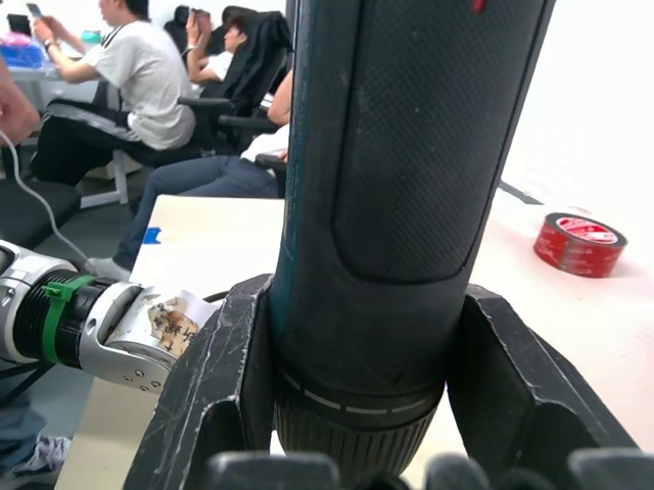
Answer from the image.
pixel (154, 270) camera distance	43.9 centimetres.
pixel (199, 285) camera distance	42.5 centimetres.
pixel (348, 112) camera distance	5.4 centimetres.
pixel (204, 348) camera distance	6.4 centimetres.
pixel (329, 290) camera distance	6.3 centimetres.
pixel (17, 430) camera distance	83.9 centimetres.
